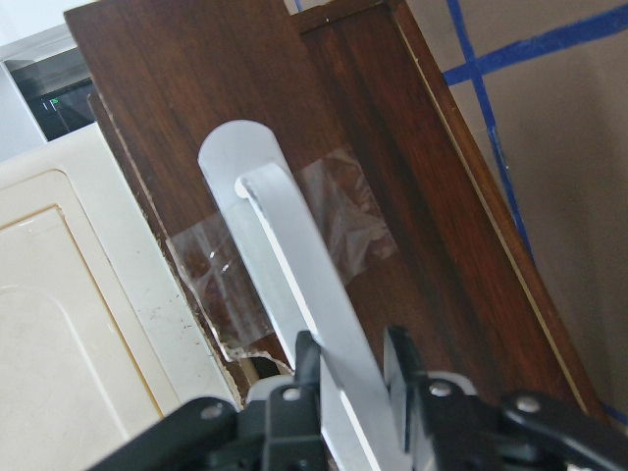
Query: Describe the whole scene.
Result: A black gripper reaches toward a pale bar handle mounted on a dark brown wooden panel, with clear tape stuck across the wood. A cream-coloured panel with a raised border is on the left, and a brownish surface marked with strips of blue tape is on the right.
Query: Camera-to-spot at pixel [412, 226] range?
Result: From the viewpoint of this photo, the spot at pixel [412, 226] is 290 millimetres away.
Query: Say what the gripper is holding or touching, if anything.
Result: The black gripper fingers are on either side of the pale bar handle, though it isn't clear whether they are touching it.
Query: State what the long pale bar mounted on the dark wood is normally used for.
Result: It looks like a handle, which is normally gripped to pull or push something open or closed.
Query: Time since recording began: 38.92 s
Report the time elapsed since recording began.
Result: 38.92 s
